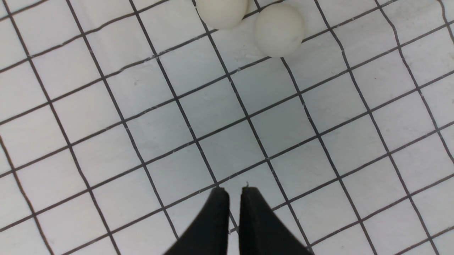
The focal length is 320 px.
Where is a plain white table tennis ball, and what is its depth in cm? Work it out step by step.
Location: (279, 21)
Edges: (253, 30), (304, 30)
Size in the image = 304 - 253 = 51 px
Actual size ≈ 3.9 cm
Depth = focal length × actual size / size in the image = 320 × 3.9 / 51 = 24.5 cm
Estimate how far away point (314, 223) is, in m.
0.264
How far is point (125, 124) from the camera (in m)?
0.261
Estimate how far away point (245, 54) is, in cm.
26.8
